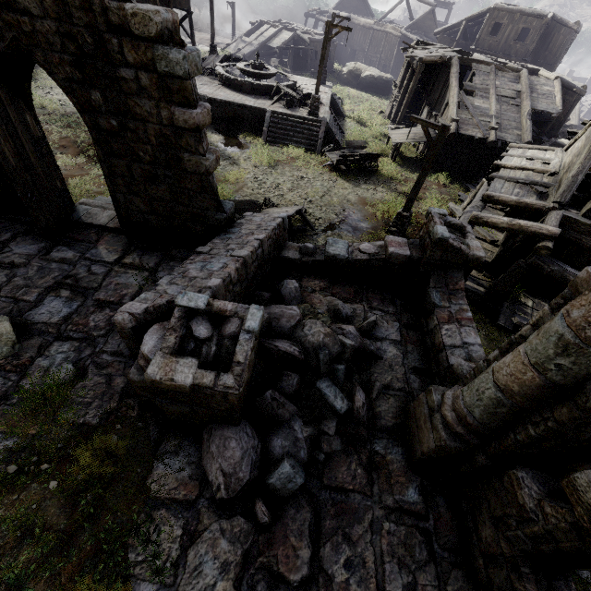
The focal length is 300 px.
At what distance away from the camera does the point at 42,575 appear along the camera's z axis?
3746 mm

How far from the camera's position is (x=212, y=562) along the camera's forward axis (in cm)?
416

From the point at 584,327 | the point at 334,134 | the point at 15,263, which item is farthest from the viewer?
the point at 334,134

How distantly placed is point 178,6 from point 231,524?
42448 millimetres

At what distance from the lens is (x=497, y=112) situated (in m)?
19.2

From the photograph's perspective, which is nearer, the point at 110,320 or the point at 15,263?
the point at 110,320

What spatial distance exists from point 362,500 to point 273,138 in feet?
66.5

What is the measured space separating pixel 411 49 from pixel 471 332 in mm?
25223

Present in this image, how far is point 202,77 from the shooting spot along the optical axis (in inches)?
890

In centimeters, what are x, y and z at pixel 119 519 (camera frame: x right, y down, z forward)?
(-255, 325, 429)

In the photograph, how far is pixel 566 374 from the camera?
3232mm

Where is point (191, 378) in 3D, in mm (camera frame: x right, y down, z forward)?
(-1423, 1132, 4047)

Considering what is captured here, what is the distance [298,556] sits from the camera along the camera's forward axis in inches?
171

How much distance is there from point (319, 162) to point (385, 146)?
597 centimetres

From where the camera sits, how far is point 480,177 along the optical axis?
65.2 ft

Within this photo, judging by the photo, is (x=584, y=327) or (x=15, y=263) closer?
(x=584, y=327)

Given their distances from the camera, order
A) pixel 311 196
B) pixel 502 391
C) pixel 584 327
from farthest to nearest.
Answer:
pixel 311 196, pixel 502 391, pixel 584 327

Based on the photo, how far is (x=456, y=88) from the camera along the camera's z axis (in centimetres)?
1936

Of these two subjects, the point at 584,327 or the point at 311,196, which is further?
the point at 311,196

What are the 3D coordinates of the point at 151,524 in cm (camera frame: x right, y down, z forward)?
(-211, 336, 433)

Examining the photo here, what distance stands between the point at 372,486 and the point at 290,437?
1654 mm

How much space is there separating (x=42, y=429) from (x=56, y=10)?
732cm

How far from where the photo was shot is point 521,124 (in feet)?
62.4
